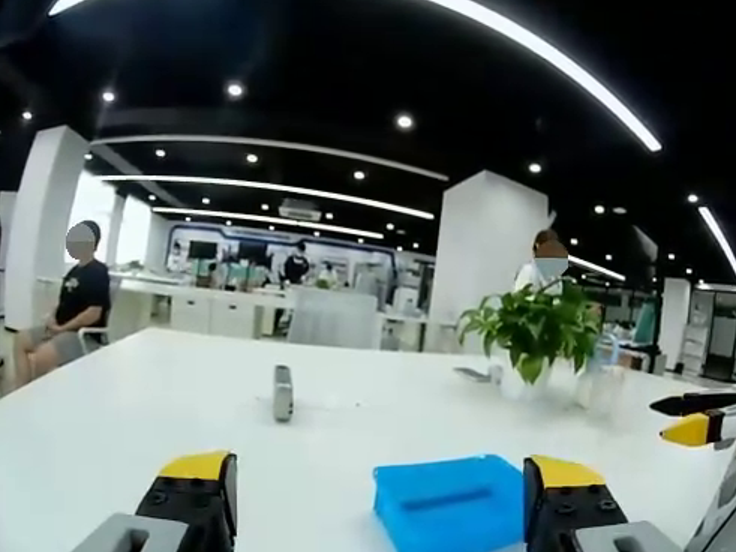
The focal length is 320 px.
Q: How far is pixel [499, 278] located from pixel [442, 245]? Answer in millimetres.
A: 938mm.
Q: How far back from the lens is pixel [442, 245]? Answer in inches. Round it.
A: 147in.
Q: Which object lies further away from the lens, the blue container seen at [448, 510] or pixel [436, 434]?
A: Pixel [436, 434].
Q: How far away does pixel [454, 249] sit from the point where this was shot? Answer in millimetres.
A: 3471mm.
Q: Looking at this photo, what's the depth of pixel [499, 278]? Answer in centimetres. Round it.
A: 300cm.
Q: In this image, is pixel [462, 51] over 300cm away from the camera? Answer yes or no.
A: No.
